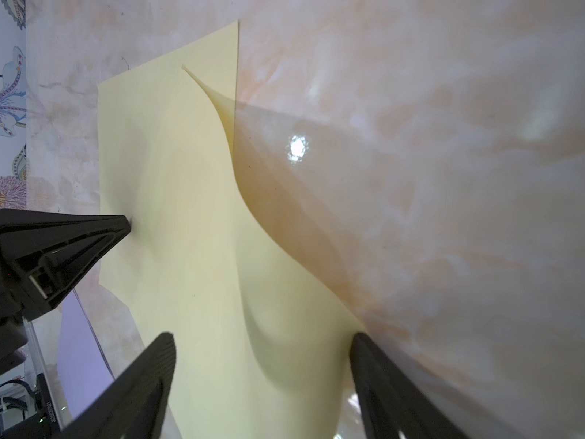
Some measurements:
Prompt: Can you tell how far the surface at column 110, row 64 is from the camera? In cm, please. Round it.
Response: 20cm.

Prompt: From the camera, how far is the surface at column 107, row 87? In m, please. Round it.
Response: 0.21m.

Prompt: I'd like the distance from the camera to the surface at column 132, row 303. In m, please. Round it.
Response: 0.21m.

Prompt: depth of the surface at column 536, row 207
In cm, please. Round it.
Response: 7cm.

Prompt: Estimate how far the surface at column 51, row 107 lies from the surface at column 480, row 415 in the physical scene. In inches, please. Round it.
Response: 20in.

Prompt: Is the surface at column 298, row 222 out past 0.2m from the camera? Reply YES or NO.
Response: NO.

